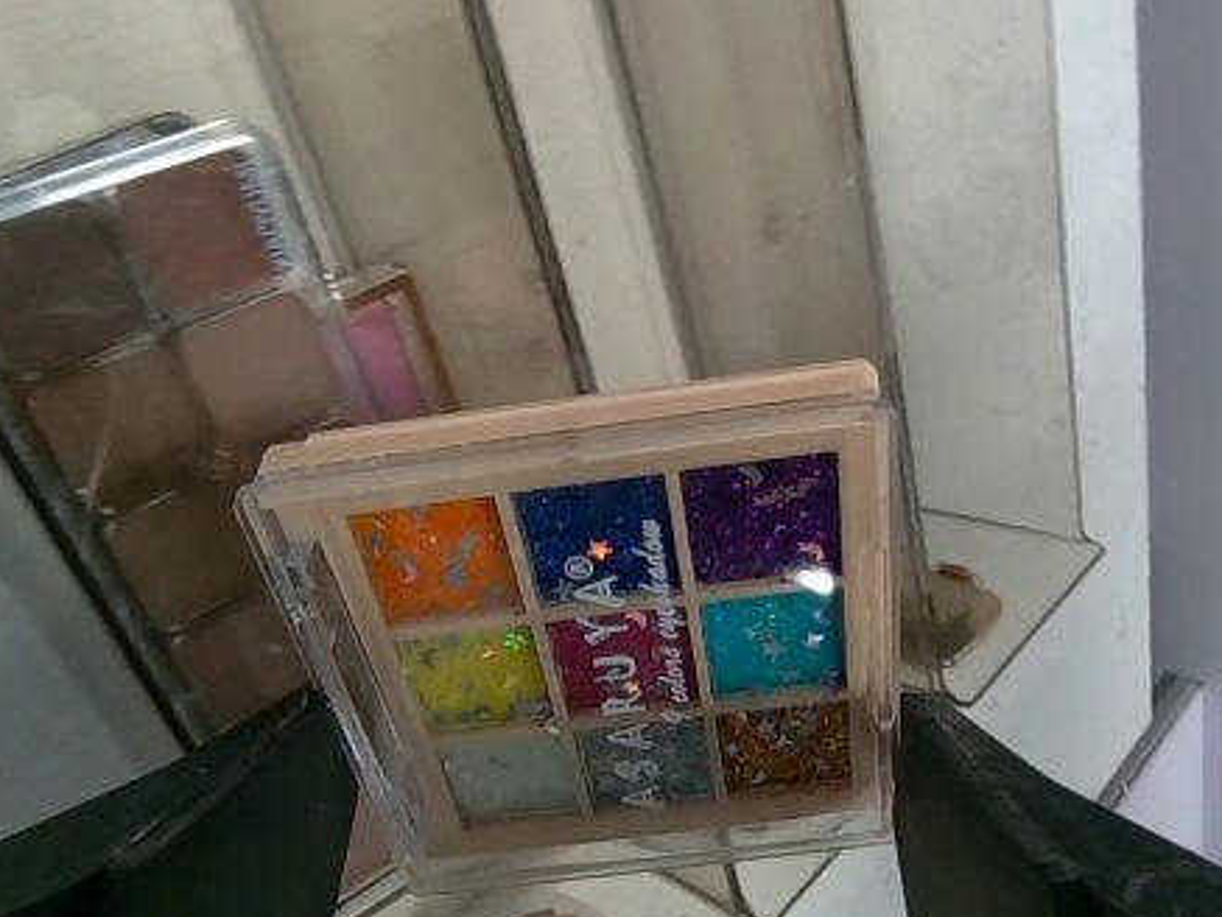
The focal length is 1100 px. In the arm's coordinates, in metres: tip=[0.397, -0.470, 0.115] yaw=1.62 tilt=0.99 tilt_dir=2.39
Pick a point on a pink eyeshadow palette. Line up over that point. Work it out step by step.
Pink eyeshadow palette: pixel (594, 624)
Spot straight below the gripper: (624, 710)
Offset right in the image ≈ -0.012 m
Offset up in the image ≈ 0.016 m
Image right, in the arm's axes = (cos(yaw), sin(yaw)) = (cos(1.62), sin(1.62)) = (-0.049, 0.999)
Image up, in the arm's axes = (-sin(yaw), cos(yaw)) = (-0.999, -0.049)
Move = offset right × image right + offset up × image up = -0.012 × (-0.049, 0.999) + 0.016 × (-0.999, -0.049) = (-0.015, -0.013) m
Target = tip + move = (0.397, -0.470) + (-0.015, -0.013) = (0.382, -0.483) m
Distance to move = √((-0.015)² + (-0.013)²) = 0.01985 m
Lined up to begin with (within 0.02 m)? 0.01985 < 0.02, so yes
